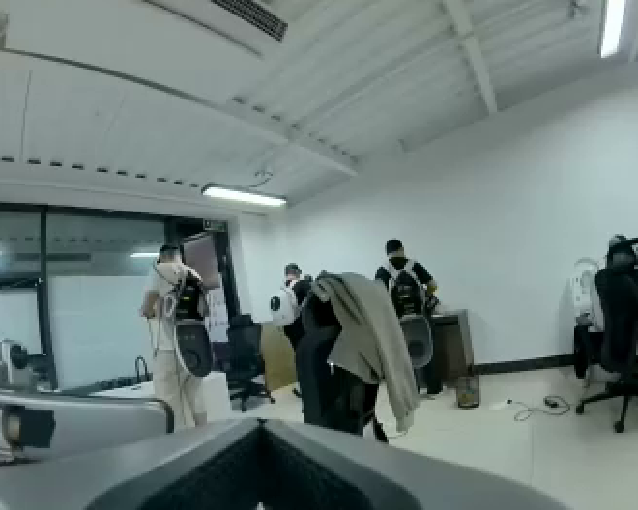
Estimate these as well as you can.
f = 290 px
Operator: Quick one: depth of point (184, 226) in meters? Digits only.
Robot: 3.66
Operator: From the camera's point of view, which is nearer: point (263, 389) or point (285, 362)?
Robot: point (263, 389)
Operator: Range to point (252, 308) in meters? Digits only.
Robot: 3.81
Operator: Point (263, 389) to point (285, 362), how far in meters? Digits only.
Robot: 0.63
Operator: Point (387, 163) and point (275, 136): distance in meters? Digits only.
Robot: 1.57
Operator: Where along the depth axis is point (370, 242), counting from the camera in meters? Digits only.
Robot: 3.66
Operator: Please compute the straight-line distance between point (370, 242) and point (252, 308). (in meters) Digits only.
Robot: 1.77
